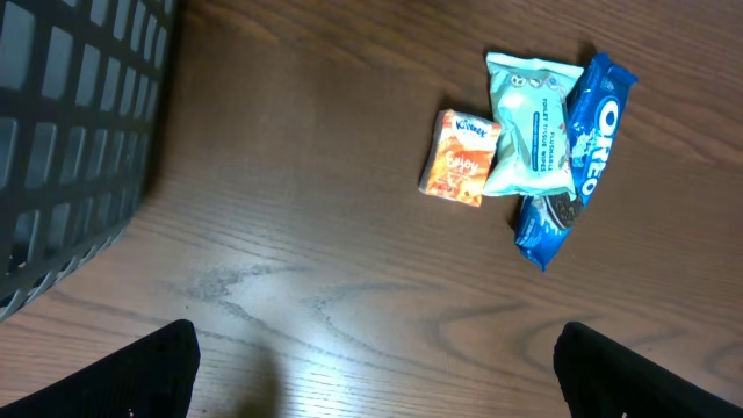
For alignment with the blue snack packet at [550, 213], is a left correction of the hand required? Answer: Nope.
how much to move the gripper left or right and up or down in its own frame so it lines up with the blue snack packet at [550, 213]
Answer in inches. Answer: Right by 6.2 in, down by 3.0 in.
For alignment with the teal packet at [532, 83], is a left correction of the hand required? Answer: Nope.
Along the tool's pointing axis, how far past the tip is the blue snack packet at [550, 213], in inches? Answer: 9.0 in.
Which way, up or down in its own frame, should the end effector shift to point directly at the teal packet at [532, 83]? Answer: Up.
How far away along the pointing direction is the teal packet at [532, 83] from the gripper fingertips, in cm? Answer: 25.4 cm.
